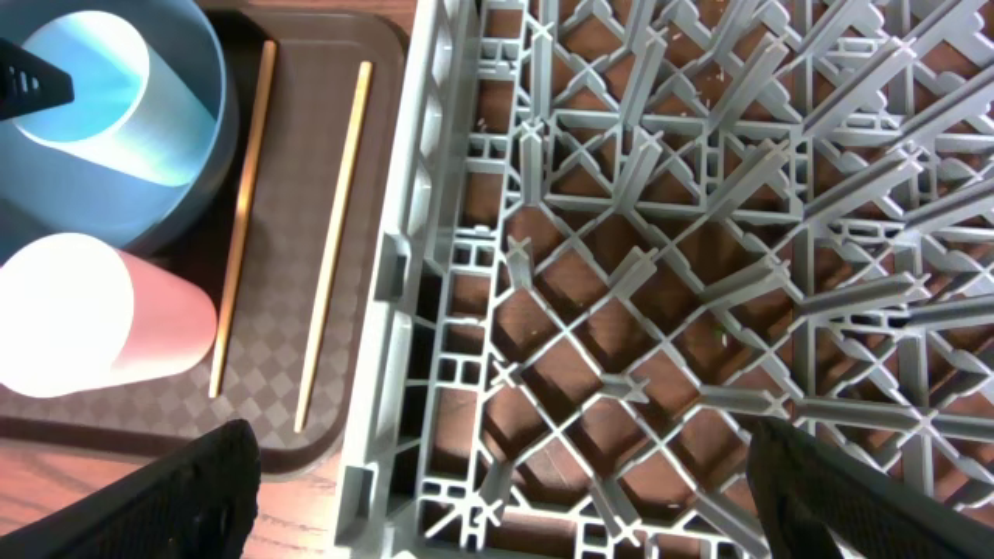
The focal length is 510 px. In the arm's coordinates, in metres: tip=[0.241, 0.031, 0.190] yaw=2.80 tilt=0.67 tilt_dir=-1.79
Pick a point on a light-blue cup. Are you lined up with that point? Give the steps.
Light-blue cup: pixel (135, 124)
Going straight down, the gripper lands at: (525, 418)
Offset right in the image ~ -0.195 m
Offset up in the image ~ 0.144 m
Image right, in the arm's axes = (cos(yaw), sin(yaw)) = (cos(2.80), sin(2.80)) = (-0.942, 0.335)
Image up, in the arm's axes = (-sin(yaw), cos(yaw)) = (-0.335, -0.942)
Move = offset right * image right + offset up * image up = -0.195 * (-0.942, 0.335) + 0.144 * (-0.335, -0.942) = (0.135, -0.201) m
Goal = tip + move = (0.241, 0.031) + (0.135, -0.201) = (0.376, -0.170) m
Length of the move = sqrt(0.135**2 + (-0.201)**2) = 0.242 m
Lined up (within 0.02 m)? 0.242 >= 0.02, so no
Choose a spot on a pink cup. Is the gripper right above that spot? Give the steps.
Pink cup: pixel (109, 323)
Going straight down, the gripper lands at: (525, 418)
Offset right in the image ~ -0.186 m
Offset up in the image ~ 0.042 m
Image right, in the arm's axes = (cos(yaw), sin(yaw)) = (cos(2.80), sin(2.80)) = (-0.942, 0.335)
Image up, in the arm's axes = (-sin(yaw), cos(yaw)) = (-0.335, -0.942)
Move = offset right * image right + offset up * image up = -0.186 * (-0.942, 0.335) + 0.042 * (-0.335, -0.942) = (0.161, -0.102) m
Goal = tip + move = (0.241, 0.031) + (0.161, -0.102) = (0.402, -0.071) m
Length of the move = sqrt(0.161**2 + (-0.102)**2) = 0.191 m
Lined up (within 0.02 m)? 0.191 >= 0.02, so no
